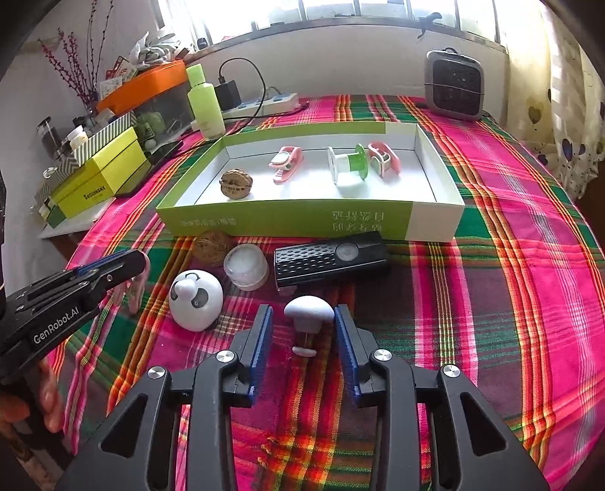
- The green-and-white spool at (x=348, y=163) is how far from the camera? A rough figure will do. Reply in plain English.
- About 19 centimeters.
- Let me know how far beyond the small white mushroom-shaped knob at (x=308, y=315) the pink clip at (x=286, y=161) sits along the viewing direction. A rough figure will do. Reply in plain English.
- I'd say 10 centimeters.
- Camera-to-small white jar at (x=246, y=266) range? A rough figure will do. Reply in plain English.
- Close to 14 centimeters.
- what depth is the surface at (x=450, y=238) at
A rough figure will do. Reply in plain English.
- Roughly 14 centimeters from the viewpoint.
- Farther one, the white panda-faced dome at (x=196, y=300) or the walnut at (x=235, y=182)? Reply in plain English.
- Farther: the walnut
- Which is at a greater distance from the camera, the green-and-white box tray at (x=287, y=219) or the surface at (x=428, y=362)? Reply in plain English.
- The green-and-white box tray at (x=287, y=219) is the more distant one.
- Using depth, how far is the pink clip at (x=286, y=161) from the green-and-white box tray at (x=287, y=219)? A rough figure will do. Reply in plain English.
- It's about 9 centimeters.
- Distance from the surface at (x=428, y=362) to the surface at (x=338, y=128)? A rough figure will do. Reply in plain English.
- It comes to 24 centimeters.
